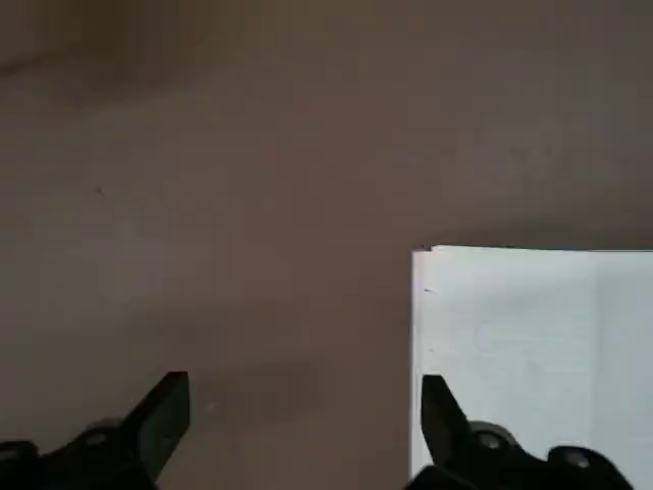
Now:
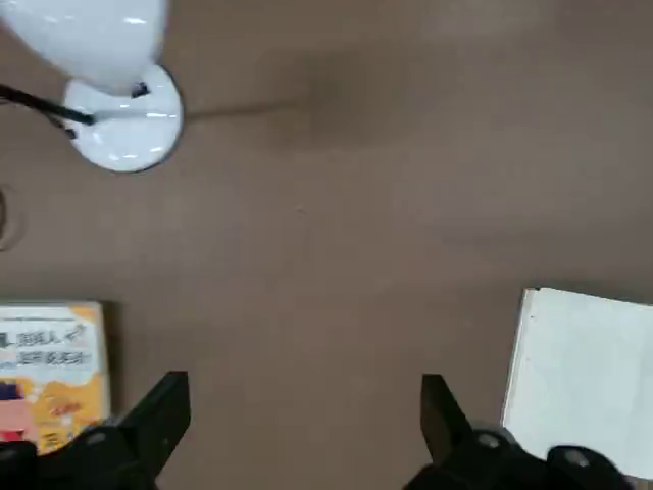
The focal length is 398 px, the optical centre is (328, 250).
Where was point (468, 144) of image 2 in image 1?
[302, 65]
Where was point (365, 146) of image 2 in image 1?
[169, 91]
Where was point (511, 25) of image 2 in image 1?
out of view
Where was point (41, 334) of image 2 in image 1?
out of view
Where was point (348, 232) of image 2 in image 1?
[163, 207]
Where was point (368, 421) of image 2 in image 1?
[229, 455]
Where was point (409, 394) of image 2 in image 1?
[277, 413]
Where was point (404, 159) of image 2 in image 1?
[221, 100]
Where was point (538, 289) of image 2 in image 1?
[429, 249]
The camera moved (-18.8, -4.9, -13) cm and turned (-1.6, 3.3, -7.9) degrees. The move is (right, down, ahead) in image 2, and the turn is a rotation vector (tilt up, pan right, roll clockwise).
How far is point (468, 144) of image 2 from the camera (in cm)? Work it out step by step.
Match in image 1: (302, 65)
Lens distortion: small
Corrected for the turn = (302, 65) rotated by (1.6, -3.3, 7.9) degrees = (305, 47)
Disparity in x = 305 - 468 = -163 px
Pixels from centre = 305 - 328 = -23 px
Depth = (focal length * move right - pixels from centre * move ahead) / disparity = (398 * (-18.8) - (-23) * (-13)) / (-163) = (-7482.4 - 299) / (-163) = -7781.4 / (-163) = 47.7 cm
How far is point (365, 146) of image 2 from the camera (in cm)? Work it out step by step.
Match in image 1: (169, 91)
Lens distortion: small
Corrected for the turn = (169, 91) rotated by (1.6, -3.3, 7.9) degrees = (165, 51)
Disparity in x = 165 - 365 = -200 px
Pixels from centre = 165 - 328 = -163 px
Depth = (focal length * move right - pixels from centre * move ahead) / disparity = (398 * (-18.8) - (-163) * (-13)) / (-200) = (-7482.4 - 2119) / (-200) = -9601.4 / (-200) = 48.0 cm
